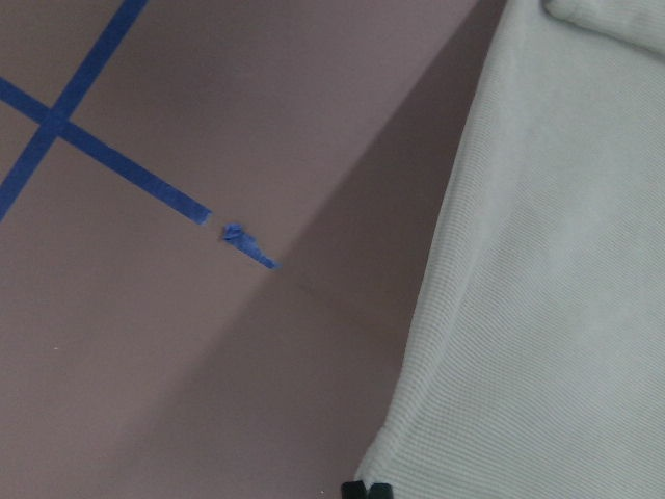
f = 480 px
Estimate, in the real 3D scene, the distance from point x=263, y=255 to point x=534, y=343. 15.5 cm
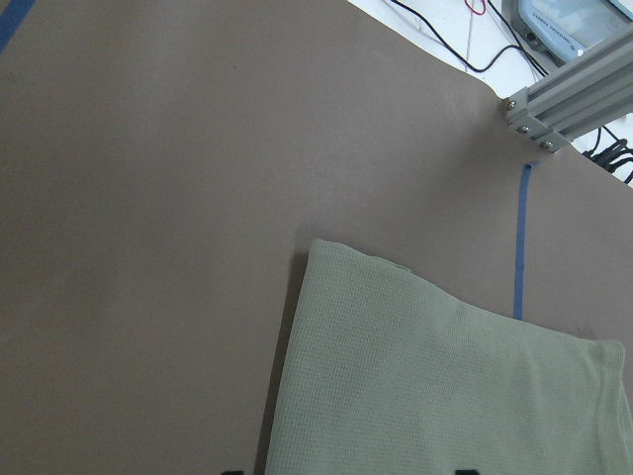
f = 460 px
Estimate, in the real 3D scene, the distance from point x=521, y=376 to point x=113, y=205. 31.6 cm
